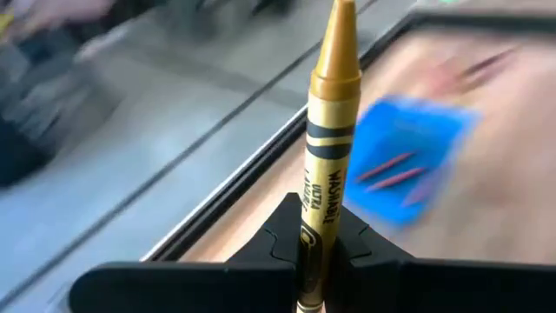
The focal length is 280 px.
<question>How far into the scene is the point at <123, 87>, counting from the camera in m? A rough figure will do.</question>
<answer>Approx. 2.9 metres.</answer>
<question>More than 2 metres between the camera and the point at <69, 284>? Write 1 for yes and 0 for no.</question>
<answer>0</answer>
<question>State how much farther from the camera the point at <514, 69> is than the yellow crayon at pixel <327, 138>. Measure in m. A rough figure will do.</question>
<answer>Approx. 0.4 metres.</answer>
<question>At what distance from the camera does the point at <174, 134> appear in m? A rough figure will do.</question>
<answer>Approx. 2.1 metres.</answer>
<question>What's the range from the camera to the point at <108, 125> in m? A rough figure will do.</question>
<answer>Approx. 2.5 metres.</answer>
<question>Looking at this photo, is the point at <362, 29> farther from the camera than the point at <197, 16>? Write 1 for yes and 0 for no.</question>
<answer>0</answer>
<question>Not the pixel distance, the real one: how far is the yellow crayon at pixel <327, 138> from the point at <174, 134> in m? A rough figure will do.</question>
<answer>Approx. 2.2 metres.</answer>
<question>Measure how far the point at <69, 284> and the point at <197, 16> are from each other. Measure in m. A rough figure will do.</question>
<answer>Approx. 2.8 metres.</answer>
